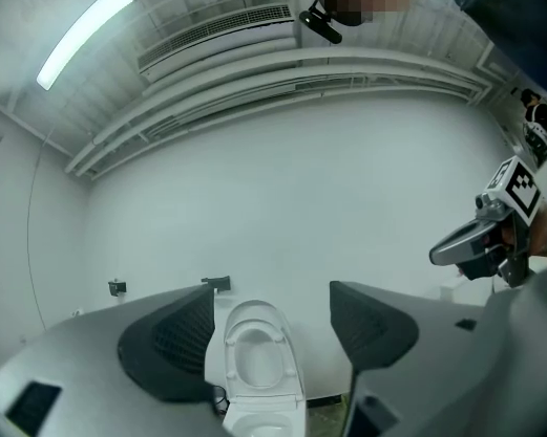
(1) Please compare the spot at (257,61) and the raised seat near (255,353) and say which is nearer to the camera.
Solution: the raised seat near (255,353)
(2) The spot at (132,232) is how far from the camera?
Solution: 129.9 centimetres
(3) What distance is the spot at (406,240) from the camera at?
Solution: 95.2 centimetres
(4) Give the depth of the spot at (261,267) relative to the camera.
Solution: 106.3 centimetres
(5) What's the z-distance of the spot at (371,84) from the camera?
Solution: 120.9 centimetres
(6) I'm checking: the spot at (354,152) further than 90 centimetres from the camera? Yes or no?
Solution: yes
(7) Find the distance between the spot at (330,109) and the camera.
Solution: 132.6 centimetres
